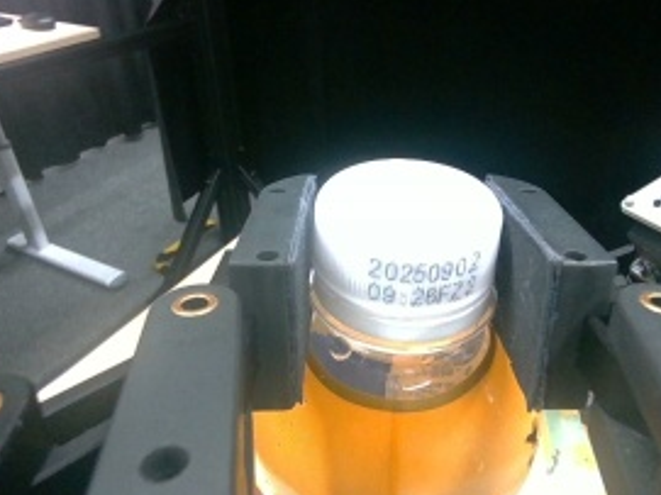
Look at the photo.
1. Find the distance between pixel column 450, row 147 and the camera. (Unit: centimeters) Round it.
Maybe 121 centimeters.
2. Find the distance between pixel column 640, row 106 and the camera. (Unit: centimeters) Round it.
Maybe 90 centimeters.
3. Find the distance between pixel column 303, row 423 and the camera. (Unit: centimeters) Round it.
Maybe 10 centimeters.
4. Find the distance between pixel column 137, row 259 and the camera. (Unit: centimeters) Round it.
Maybe 177 centimeters.
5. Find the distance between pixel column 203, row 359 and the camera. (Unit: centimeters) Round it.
Maybe 6 centimeters.
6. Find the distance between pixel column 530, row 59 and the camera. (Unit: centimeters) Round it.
Maybe 100 centimeters.
